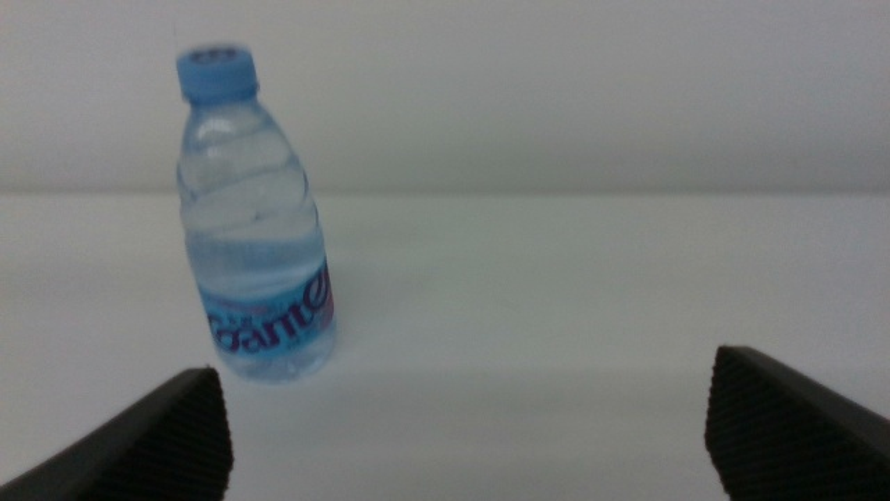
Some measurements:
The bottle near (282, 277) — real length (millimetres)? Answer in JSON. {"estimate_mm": 175}
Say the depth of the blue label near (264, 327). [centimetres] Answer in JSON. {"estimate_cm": 32.6}
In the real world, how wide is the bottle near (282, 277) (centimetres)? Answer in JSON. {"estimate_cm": 6.3}
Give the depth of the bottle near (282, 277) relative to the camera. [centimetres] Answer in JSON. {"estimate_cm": 32.2}
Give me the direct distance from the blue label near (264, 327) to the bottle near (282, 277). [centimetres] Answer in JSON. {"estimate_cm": 2.8}
